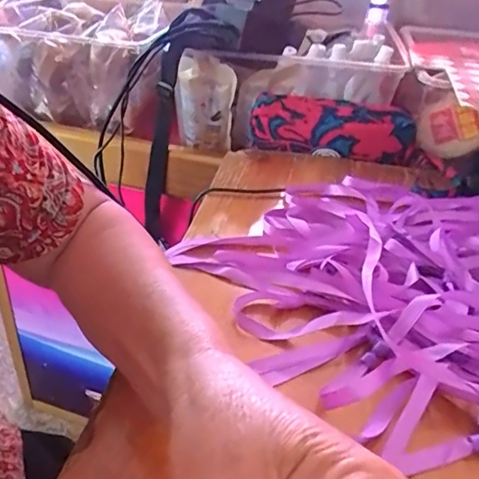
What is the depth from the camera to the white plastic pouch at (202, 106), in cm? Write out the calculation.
Opposite edges: (208, 54), (199, 147)
Physical size parallel to the image plane ≈ 12.4 cm
Size in pixels = sqrt((208 - 199)^2 + (147 - 54)^2) = 93 px
Focal length ≈ 490 px
Distance from the camera = focal length * physical size / size in pixels = 490 * 12.4 / 93 = 65.3 cm
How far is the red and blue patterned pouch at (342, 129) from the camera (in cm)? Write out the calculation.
Opposite edges: (249, 118), (415, 137)
Physical size parallel to the image plane ≈ 19.4 cm
Size in pixels = sqrt((415 - 249)^2 + (137 - 118)^2) = 167 px
Distance from the camera = focal length * physical size / size in pixels = 490 * 19.4 / 167 = 56.9 cm
